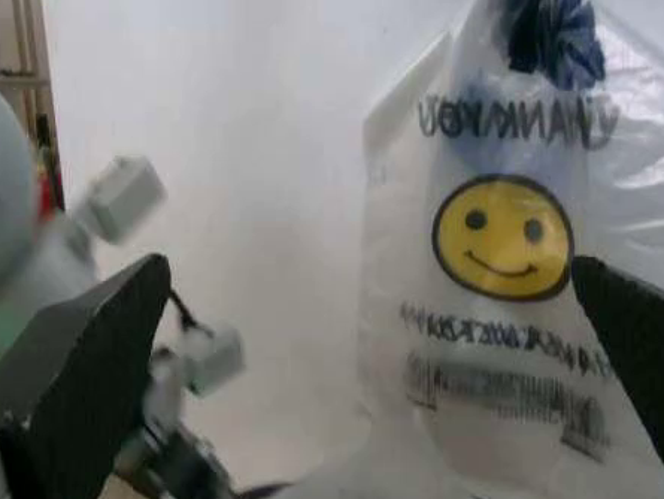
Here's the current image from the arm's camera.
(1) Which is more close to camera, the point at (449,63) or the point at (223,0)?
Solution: The point at (449,63)
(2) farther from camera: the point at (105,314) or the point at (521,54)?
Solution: The point at (521,54)
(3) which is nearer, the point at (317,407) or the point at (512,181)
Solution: The point at (512,181)
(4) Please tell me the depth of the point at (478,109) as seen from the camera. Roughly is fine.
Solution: About 437 mm
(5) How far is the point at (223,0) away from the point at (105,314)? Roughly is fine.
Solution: About 569 mm
